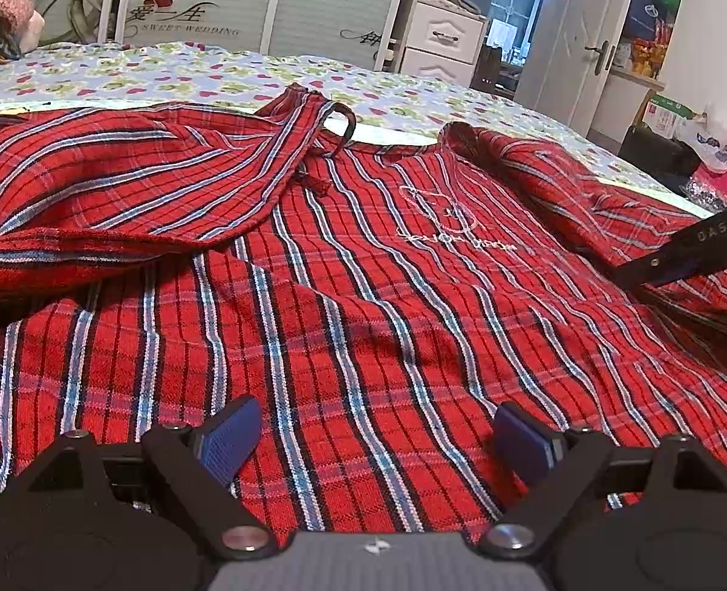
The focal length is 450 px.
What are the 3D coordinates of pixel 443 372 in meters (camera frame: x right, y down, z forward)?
(0.031, 0.030, 0.170)

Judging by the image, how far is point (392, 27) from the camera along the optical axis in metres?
1.78

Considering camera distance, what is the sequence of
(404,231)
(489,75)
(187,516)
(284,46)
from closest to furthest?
(187,516)
(404,231)
(284,46)
(489,75)

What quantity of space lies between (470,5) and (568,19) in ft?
2.62

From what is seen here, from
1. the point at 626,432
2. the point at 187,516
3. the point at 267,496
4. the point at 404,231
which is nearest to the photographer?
the point at 187,516

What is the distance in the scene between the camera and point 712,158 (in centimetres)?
134.2

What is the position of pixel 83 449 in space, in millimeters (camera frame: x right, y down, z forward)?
(-60, 32, 78)

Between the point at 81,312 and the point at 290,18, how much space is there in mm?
1948

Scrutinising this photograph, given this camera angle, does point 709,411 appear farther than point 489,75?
No

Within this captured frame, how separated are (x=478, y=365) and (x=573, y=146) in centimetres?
84.4

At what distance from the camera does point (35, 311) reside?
123mm

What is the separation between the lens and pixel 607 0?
1.78 m

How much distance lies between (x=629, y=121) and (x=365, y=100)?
189.8cm

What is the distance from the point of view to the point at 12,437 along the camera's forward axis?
9.4cm

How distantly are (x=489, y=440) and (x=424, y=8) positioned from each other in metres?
2.08

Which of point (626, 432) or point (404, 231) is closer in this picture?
point (626, 432)

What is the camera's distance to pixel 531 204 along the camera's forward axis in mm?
365

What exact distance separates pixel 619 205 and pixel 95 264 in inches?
17.06

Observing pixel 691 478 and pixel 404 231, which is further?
pixel 404 231

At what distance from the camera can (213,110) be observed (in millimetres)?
328

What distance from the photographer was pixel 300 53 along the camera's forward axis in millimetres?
1763

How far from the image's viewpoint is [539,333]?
18.9 cm

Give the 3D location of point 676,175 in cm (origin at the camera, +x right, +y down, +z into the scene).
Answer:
(117.3, -45.9, 135.3)
